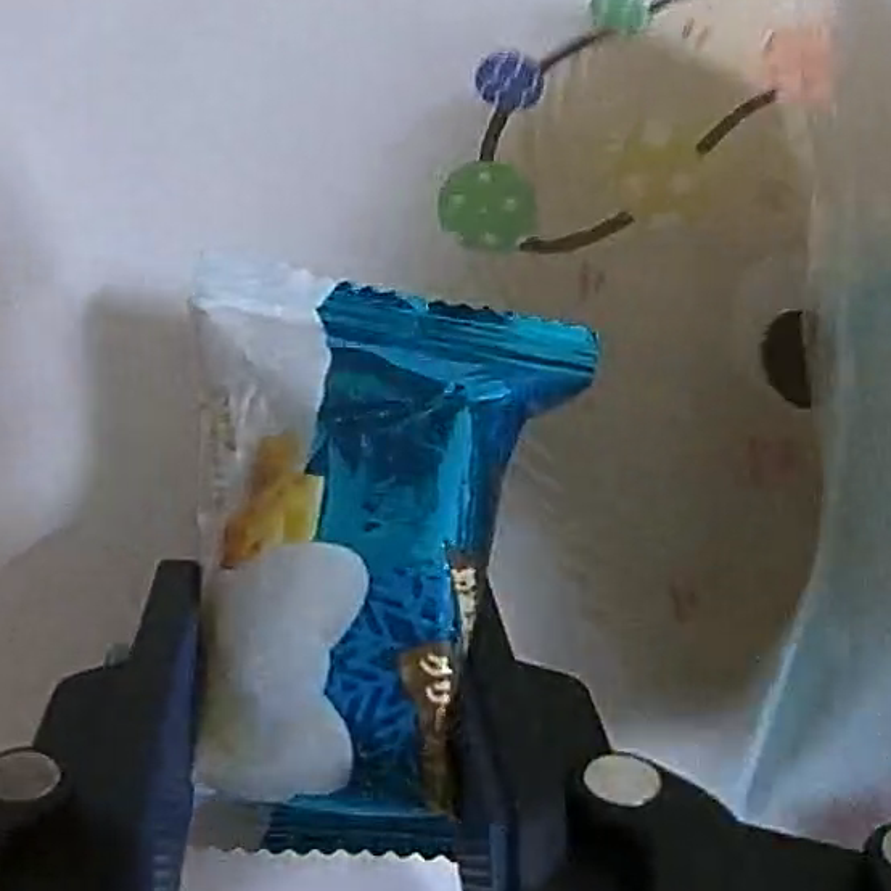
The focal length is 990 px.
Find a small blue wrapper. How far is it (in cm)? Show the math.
Position in the image: (367, 418)
Edges: (293, 850), (401, 294)
Apparent size = √((401 − 293)² + (850 − 294)²) = 566 px
True size ≈ 6.7 cm
Distance from the camera = focal length × true size / apparent size = 990 × 6.7 / 566 = 11.7 cm
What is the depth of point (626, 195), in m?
0.173
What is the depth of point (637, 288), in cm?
16.9
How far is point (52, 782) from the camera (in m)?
0.079
